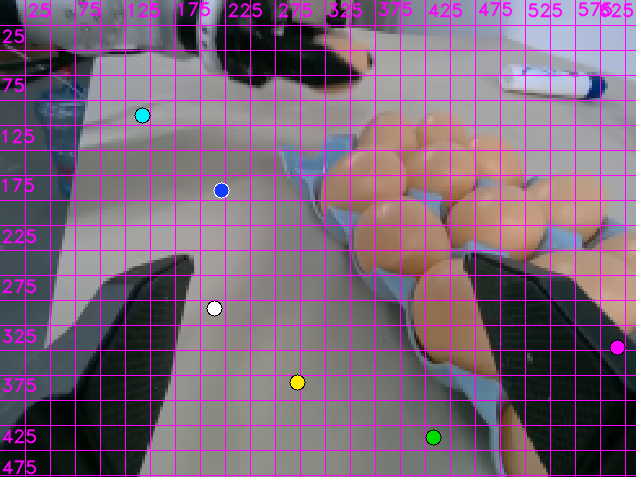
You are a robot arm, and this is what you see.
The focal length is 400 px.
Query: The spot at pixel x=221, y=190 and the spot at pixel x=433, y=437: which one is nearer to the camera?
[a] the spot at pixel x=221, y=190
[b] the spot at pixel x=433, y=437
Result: [b]
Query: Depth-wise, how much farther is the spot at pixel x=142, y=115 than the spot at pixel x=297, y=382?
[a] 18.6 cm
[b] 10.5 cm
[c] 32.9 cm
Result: [a]
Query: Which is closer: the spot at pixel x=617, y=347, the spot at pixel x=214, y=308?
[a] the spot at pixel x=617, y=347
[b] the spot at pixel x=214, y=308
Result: [a]
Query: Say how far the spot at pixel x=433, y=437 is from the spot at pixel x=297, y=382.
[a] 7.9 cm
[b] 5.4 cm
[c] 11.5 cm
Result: [b]
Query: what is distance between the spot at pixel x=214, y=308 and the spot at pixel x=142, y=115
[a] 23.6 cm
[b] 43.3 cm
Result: [a]
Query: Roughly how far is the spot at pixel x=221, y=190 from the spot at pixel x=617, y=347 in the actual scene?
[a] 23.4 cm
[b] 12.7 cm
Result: [a]
